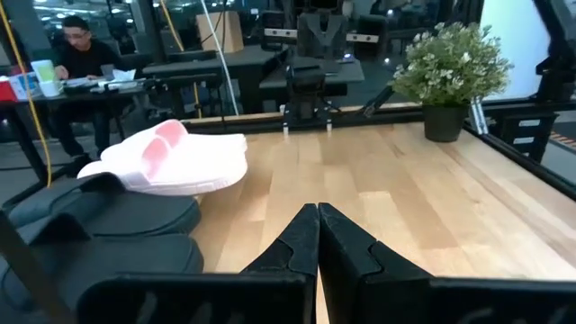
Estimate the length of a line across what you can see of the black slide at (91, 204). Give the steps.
Real size ~ 19.2 cm
Endpoints: (18, 204), (197, 204)
Size in pixels = 197 - 18 = 179 px
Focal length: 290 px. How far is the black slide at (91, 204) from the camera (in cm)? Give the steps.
Distance from the camera = focal length * real size / size in pixels = 290 * 19.2 / 179 = 31.1 cm
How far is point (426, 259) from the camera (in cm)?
32.3
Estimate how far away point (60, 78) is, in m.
2.135
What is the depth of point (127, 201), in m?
0.362
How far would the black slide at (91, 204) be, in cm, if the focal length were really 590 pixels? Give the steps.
Distance from the camera = focal length * real size / size in pixels = 590 * 19.2 / 179 = 63.3 cm
